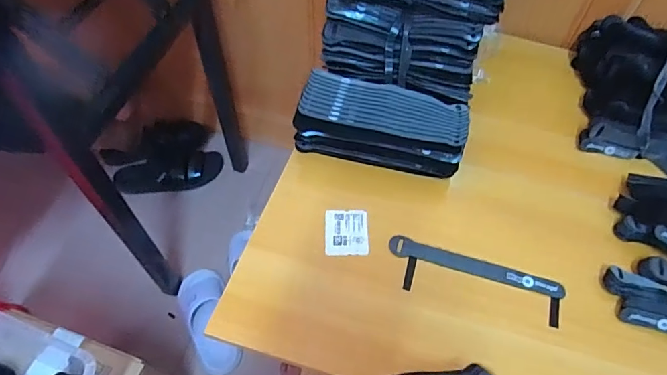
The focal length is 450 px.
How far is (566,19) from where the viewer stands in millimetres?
691

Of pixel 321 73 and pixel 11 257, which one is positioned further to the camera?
pixel 11 257

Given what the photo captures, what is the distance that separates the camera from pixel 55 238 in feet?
3.518

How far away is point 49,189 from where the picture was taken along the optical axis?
1095 millimetres

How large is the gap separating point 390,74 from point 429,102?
0.080 meters

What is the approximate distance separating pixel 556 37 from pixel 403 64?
12.34 inches

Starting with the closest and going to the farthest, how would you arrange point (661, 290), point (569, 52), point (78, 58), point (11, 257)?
point (661, 290) < point (78, 58) < point (569, 52) < point (11, 257)

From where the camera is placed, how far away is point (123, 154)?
1.204 m

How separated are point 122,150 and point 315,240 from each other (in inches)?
34.33

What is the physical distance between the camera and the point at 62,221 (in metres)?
1.084

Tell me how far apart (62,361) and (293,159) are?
0.421m

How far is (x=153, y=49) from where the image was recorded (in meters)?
0.722

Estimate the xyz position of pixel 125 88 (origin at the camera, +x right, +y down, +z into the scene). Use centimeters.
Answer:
(-31.0, -14.8, 69.2)

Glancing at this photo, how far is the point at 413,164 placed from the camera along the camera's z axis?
0.554 meters

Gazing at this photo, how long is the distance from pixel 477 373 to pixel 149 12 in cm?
67.1

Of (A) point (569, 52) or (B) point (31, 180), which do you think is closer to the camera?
(A) point (569, 52)

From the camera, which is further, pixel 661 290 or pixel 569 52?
pixel 569 52

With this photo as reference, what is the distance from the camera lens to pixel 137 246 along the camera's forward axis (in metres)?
0.818

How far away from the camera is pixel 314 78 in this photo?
550 mm

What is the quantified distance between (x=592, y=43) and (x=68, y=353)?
0.880m

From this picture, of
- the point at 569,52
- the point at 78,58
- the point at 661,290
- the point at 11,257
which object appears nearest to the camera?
the point at 661,290

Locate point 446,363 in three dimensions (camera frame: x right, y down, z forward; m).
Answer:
(0.114, 0.176, 0.436)

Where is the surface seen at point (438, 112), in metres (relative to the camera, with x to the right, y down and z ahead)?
(0.128, -0.091, 0.535)
